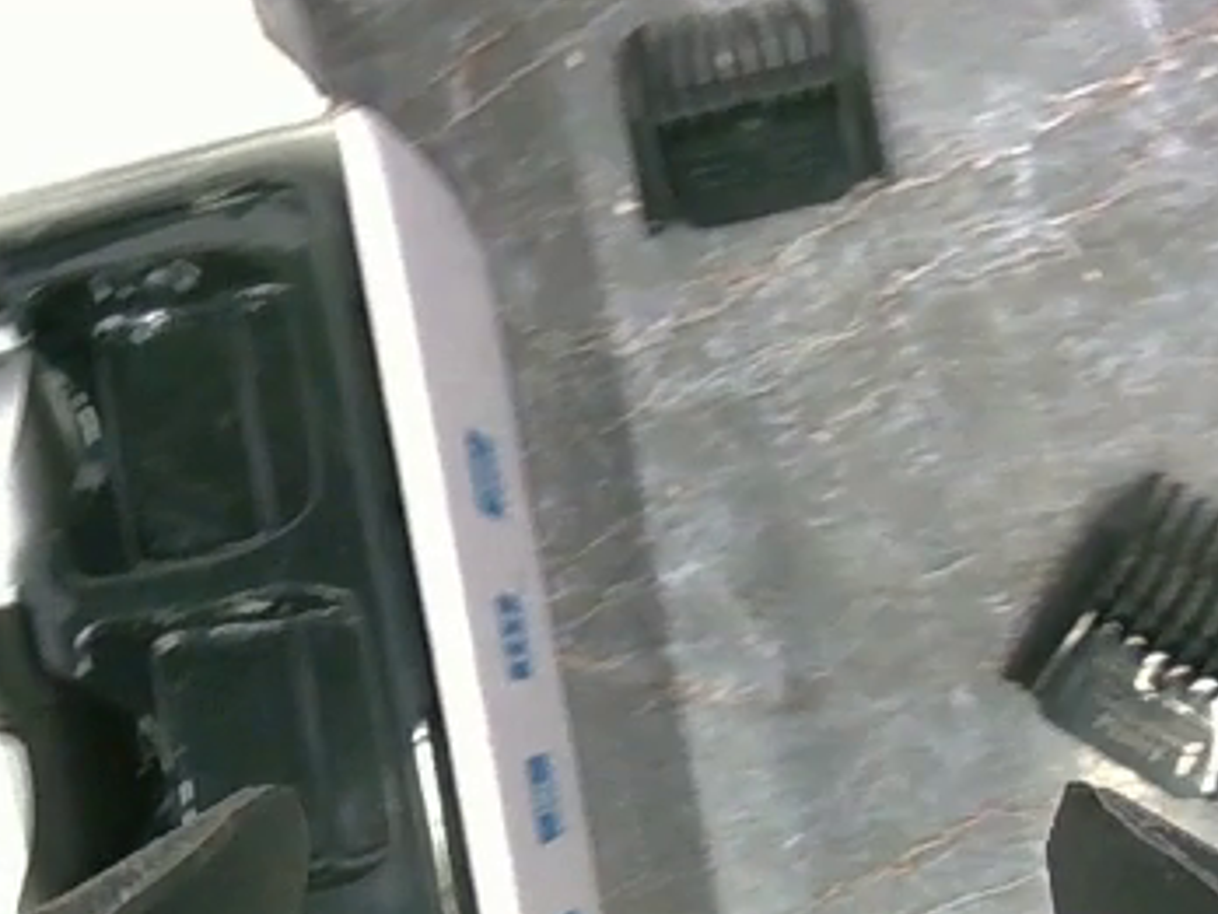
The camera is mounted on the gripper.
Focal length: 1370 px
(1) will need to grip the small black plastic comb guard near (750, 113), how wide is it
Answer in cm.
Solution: 4.6
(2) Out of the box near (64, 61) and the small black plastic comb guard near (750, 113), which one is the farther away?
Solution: small black plastic comb guard
